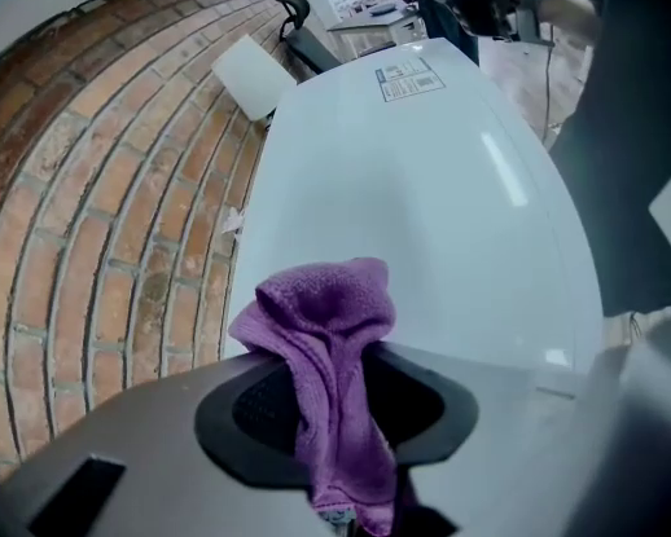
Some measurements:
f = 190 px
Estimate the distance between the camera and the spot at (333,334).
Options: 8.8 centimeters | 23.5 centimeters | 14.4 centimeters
8.8 centimeters
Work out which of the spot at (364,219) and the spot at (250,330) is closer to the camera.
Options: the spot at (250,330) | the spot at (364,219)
the spot at (250,330)
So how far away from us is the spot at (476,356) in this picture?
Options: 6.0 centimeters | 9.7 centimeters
9.7 centimeters
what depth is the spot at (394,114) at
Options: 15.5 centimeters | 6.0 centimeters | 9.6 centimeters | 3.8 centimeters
15.5 centimeters
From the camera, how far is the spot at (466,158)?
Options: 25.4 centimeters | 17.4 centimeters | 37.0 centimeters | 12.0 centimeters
12.0 centimeters
